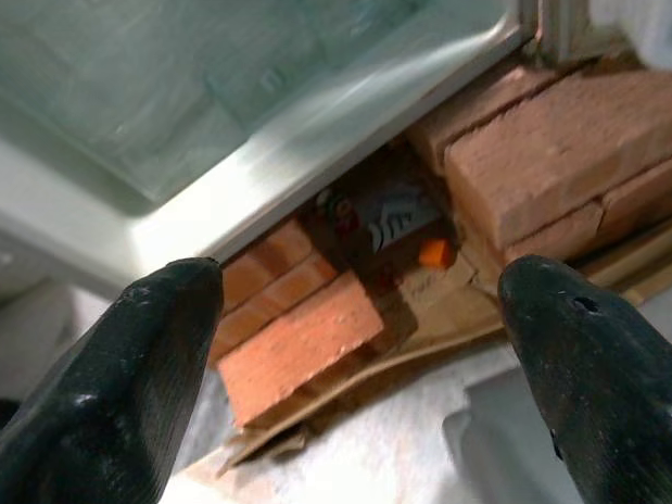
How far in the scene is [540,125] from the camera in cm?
38.2

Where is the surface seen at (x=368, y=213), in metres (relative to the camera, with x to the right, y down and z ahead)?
(0.046, -0.055, 0.638)

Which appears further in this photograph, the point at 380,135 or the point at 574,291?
the point at 380,135

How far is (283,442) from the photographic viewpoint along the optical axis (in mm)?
506

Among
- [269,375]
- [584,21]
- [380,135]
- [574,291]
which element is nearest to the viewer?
[574,291]

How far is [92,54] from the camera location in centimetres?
33.1

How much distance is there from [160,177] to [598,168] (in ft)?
1.286

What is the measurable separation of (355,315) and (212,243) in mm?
191

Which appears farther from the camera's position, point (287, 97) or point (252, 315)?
point (252, 315)

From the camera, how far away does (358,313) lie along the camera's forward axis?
0.510 m

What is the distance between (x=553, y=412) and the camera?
0.080 metres

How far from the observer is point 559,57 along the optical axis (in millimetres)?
351

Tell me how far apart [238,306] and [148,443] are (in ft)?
1.466

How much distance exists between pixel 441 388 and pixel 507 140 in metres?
0.279

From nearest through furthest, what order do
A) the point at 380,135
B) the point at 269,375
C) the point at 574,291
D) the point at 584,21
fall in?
1. the point at 574,291
2. the point at 584,21
3. the point at 380,135
4. the point at 269,375

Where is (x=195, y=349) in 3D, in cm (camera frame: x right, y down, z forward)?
(-2.7, 1.9, 8.6)

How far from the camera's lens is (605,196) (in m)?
0.401

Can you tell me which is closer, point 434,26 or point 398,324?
point 434,26

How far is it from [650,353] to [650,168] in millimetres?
415

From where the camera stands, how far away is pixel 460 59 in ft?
1.266

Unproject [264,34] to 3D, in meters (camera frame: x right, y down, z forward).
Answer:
(-0.062, -0.188, 0.382)

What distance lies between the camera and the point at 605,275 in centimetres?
44.6

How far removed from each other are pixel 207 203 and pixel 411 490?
14.28 inches
